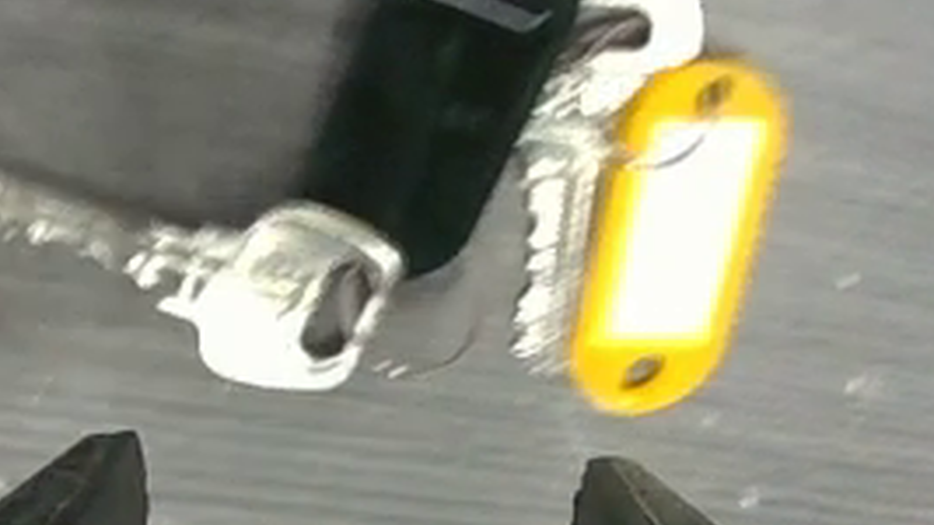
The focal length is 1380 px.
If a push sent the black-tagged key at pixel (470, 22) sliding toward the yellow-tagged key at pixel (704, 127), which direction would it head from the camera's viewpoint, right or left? right
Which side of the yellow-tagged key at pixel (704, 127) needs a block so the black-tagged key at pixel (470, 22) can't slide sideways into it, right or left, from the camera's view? left
